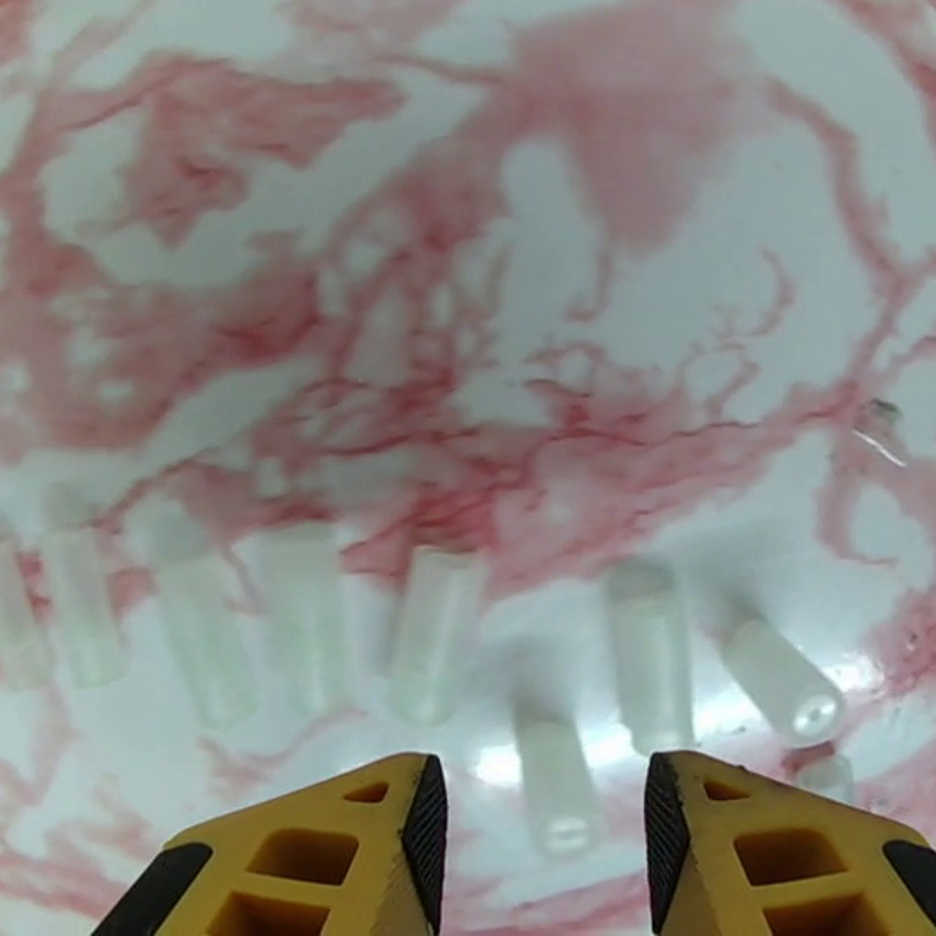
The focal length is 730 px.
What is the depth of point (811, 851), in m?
0.066
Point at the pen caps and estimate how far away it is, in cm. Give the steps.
Location: (435, 634)
Edge pixels: (397, 627), (464, 645)
Apparent span = sqrt((464 - 397)^2 + (645 - 627)^2) = 69 px
True span: about 1.5 cm
Distance = focal length * true span / apparent span = 730 * 1.5 / 69 = 15.9 cm
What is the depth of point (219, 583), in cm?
14.4
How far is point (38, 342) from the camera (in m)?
0.133
